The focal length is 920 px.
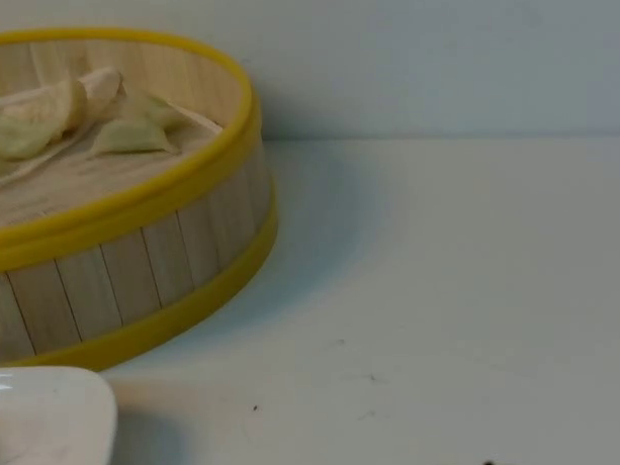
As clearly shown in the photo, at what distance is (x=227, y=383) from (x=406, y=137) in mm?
240

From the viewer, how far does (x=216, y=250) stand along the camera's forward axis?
0.424m

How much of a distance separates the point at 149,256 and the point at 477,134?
0.244 meters

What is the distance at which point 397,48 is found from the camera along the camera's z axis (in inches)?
21.55

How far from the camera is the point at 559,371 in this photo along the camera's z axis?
1.170 ft

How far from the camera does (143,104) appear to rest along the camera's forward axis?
0.531m

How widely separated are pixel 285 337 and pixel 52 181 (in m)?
0.158

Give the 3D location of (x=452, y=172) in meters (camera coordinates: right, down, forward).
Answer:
(0.080, -0.034, 0.516)

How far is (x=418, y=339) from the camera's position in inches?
15.29

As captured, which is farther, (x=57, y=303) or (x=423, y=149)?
(x=423, y=149)

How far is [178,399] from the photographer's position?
1.238 ft

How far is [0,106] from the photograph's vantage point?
1.837ft

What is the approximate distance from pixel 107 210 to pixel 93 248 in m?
0.016

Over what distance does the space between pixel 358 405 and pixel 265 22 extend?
10.91 inches

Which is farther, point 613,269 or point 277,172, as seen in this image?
point 277,172

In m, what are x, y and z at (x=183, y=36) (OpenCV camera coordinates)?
(-0.073, -0.115, 0.570)

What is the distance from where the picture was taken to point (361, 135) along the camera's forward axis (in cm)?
58.2

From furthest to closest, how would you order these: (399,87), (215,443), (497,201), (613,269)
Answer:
(399,87) > (497,201) > (613,269) > (215,443)

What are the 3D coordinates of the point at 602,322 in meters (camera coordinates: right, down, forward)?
(0.125, 0.038, 0.380)

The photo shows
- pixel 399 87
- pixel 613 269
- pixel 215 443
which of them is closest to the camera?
pixel 215 443

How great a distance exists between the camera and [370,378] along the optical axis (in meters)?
0.370

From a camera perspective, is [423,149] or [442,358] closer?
[442,358]

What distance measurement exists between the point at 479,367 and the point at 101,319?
0.515 ft
